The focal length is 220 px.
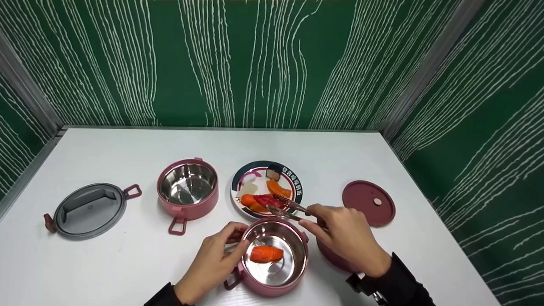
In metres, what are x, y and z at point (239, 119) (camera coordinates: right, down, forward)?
(-0.081, -0.128, 0.822)

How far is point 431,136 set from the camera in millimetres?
734

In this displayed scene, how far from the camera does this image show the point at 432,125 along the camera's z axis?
73.0cm

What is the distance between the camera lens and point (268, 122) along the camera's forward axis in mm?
843

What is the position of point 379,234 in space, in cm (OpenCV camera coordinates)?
(30.1, 20.3, 57.3)

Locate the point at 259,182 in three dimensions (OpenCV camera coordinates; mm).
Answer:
(-6, 80, 640)

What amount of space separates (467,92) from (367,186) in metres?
0.380

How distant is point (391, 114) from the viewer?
2.872 ft

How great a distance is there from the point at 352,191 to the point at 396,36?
0.462 metres

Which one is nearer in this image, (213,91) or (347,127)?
(213,91)

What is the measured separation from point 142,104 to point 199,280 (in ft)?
1.934

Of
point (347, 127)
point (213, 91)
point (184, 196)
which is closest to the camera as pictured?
point (184, 196)

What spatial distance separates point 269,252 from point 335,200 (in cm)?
26.2

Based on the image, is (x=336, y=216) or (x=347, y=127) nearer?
(x=336, y=216)

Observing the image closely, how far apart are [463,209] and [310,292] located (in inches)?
20.29

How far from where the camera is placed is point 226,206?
1.940 ft

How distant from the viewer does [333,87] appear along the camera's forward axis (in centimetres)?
75.4

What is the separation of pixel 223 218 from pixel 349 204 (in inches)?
13.91

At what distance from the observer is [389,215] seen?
61.4 centimetres

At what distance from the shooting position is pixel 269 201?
48.8 centimetres

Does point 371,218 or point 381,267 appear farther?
point 371,218

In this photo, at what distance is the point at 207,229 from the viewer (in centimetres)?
54.7

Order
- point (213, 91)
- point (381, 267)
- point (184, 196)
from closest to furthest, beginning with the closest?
point (381, 267) < point (184, 196) < point (213, 91)
